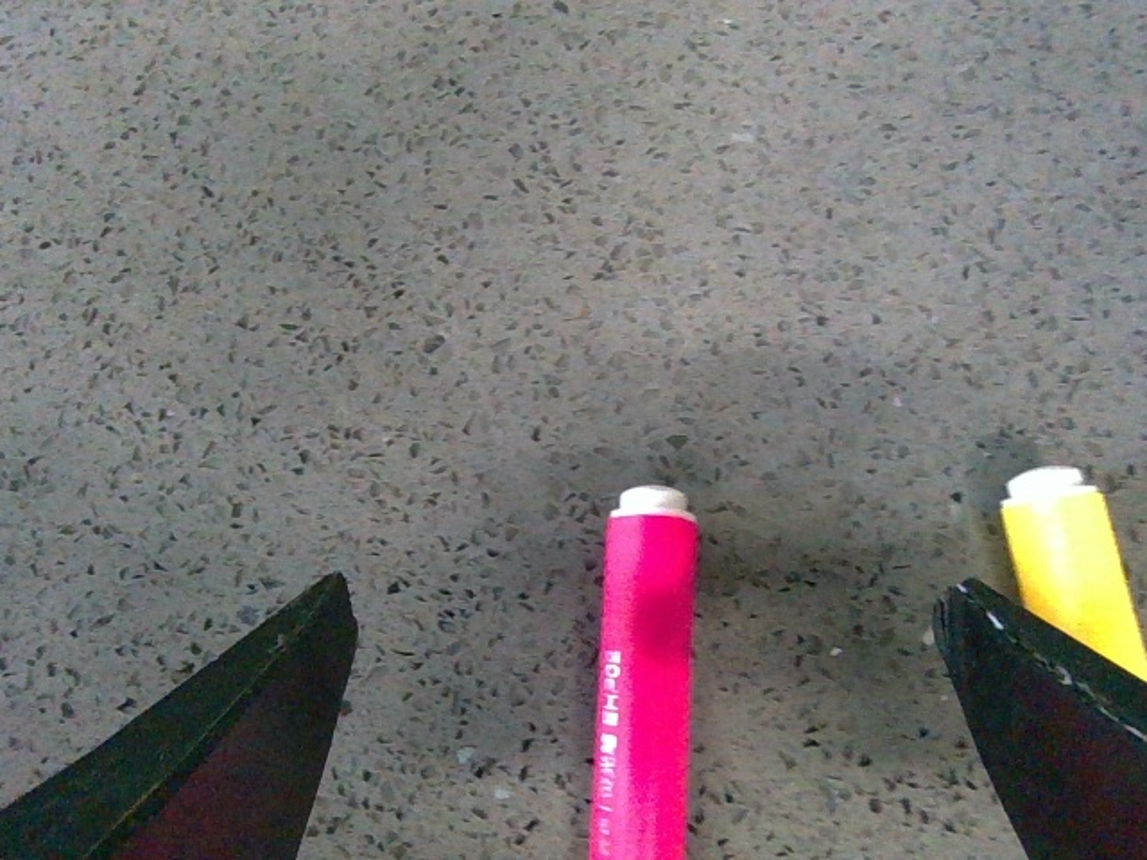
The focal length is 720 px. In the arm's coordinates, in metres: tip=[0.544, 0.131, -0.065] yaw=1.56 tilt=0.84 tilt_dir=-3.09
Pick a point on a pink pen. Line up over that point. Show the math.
Pink pen: at (638, 823)
Going straight down, the gripper lands at: (629, 608)
Error right in the picture: about 0.001 m
Error up in the picture: about -0.032 m
Picture right, in the arm's axes = (cos(yaw), sin(yaw)) = (cos(1.56), sin(1.56)) = (0.011, 1.000)
Picture up, in the arm's axes = (-sin(yaw), cos(yaw)) = (-1.000, 0.011)
Move = error right * picture right + error up * picture up = 0.001 * (0.011, 1.000) + (-0.032) * (-1.000, 0.011) = (0.032, 0.001) m
Target = tip + move = (0.544, 0.131) + (0.032, 0.001) = (0.576, 0.132) m
Length of the move = sqrt(0.032^2 + 0.001^2) = 0.032 m
Lined up to begin with (within 0.02 m)? 0.032 >= 0.02, so no
